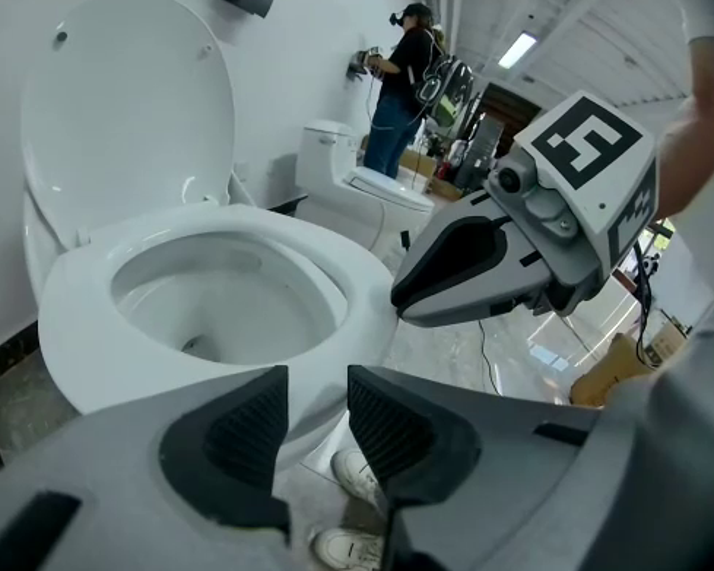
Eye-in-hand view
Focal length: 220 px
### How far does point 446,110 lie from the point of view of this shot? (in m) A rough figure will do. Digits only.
1.08

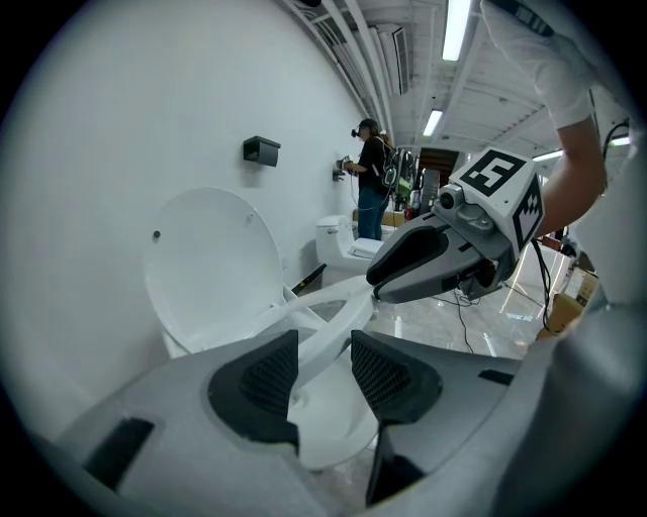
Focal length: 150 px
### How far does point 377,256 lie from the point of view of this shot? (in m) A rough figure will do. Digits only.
0.17

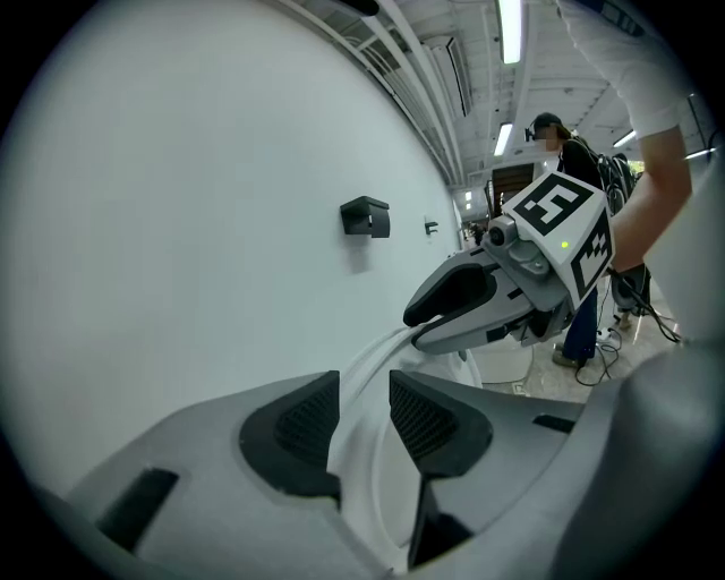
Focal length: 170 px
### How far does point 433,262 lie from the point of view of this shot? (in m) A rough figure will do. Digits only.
1.57

